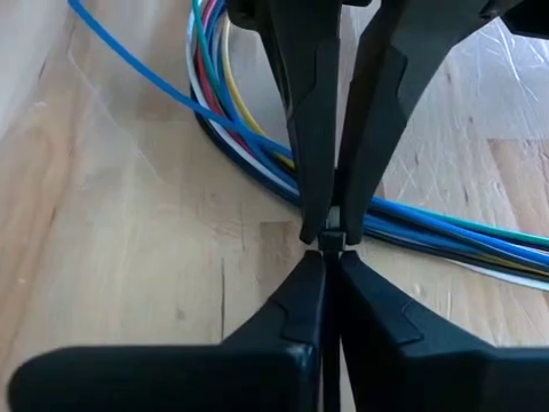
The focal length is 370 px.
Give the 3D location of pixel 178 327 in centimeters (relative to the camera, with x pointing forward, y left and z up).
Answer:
(10.4, 2.6, -3.4)

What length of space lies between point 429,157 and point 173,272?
96 mm

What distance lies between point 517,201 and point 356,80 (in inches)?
2.91

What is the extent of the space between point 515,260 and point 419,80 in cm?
6.7

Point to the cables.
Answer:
(480, 246)

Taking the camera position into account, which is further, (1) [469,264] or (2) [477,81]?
(2) [477,81]

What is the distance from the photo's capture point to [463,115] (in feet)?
0.465

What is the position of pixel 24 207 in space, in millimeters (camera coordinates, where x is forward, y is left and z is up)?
(119, 77, -1)

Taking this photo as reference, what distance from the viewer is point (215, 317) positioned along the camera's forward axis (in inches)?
4.15

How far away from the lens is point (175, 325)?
0.104m

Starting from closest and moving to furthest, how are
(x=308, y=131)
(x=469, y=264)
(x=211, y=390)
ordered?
(x=211, y=390) < (x=308, y=131) < (x=469, y=264)

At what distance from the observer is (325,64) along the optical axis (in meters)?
0.088

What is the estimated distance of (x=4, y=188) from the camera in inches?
4.80

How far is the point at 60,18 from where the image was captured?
6.22 inches

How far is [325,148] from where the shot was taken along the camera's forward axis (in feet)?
0.312

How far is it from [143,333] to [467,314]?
9.4cm

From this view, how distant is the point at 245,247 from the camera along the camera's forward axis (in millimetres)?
115

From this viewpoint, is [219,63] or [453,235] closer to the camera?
[453,235]
